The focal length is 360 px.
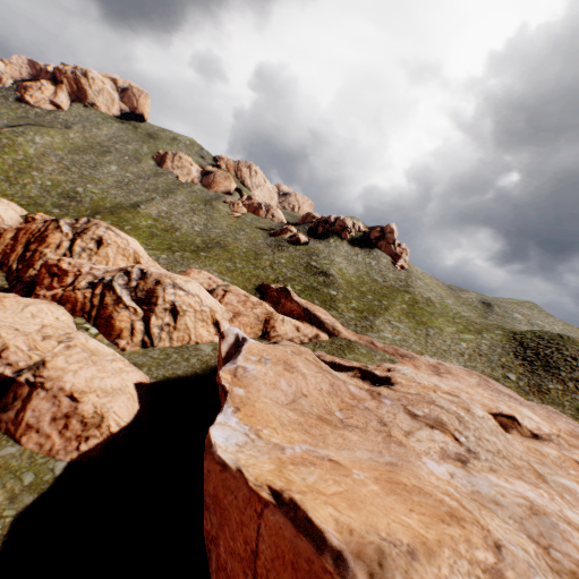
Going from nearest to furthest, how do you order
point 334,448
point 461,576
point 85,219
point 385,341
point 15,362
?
1. point 461,576
2. point 334,448
3. point 15,362
4. point 385,341
5. point 85,219

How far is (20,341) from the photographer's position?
25.2 meters

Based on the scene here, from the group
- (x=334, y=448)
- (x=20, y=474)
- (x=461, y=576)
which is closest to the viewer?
(x=461, y=576)

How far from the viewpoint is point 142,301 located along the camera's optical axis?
3568cm

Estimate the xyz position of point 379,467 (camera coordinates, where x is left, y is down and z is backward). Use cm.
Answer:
(-363, 720, -1424)

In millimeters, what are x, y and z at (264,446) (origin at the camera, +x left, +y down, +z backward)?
(991, 6448, -14553)

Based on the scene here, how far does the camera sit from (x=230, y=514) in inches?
445

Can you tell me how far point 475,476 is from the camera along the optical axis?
1656 cm

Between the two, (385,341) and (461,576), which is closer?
(461,576)

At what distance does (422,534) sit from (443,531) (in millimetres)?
1028

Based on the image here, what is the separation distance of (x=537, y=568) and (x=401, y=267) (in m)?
70.3

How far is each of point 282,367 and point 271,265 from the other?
4291 centimetres

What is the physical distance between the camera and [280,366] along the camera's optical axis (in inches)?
925

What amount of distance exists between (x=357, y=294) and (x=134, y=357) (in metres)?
37.8

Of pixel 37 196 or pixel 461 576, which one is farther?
pixel 37 196

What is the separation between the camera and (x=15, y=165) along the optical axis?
243 ft

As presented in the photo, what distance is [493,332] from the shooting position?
56179 millimetres

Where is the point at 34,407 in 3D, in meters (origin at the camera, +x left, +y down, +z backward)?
(15.59, 7.28, -22.40)

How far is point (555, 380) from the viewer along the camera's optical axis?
1641 inches

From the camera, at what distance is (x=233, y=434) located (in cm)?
1465

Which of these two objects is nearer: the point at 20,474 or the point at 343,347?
the point at 20,474

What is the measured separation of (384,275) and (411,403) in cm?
5210

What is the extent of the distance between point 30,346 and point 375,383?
2522cm
